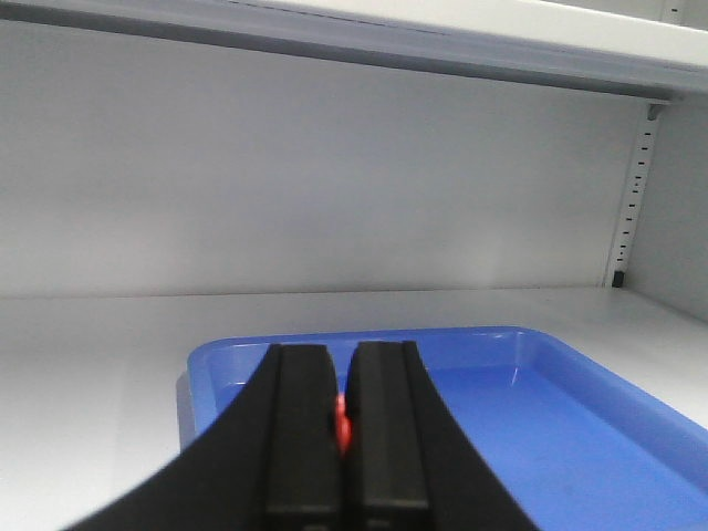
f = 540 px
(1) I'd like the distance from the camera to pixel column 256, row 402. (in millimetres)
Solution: It's roughly 90 mm from the lens.
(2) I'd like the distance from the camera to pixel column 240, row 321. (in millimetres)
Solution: It's roughly 547 mm from the lens.
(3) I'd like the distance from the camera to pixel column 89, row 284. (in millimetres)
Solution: It's roughly 575 mm from the lens.
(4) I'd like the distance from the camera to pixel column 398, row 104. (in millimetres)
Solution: It's roughly 625 mm from the lens.
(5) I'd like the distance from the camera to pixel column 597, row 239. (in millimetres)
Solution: It's roughly 768 mm from the lens.
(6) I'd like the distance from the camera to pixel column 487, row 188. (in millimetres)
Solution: It's roughly 692 mm from the lens.
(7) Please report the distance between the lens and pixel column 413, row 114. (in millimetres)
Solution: Around 634 mm.
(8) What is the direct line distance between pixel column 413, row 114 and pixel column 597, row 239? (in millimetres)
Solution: Just about 338 mm.
